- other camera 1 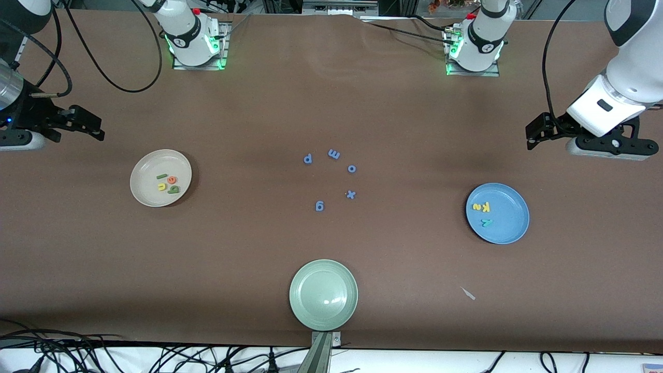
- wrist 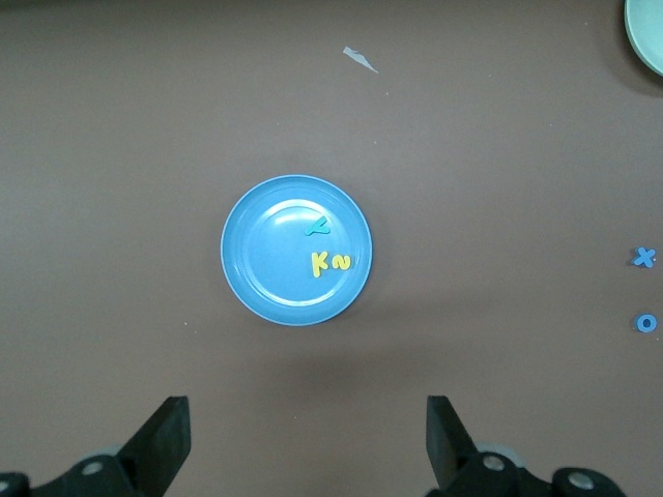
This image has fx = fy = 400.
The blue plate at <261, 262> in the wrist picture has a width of eight inches.
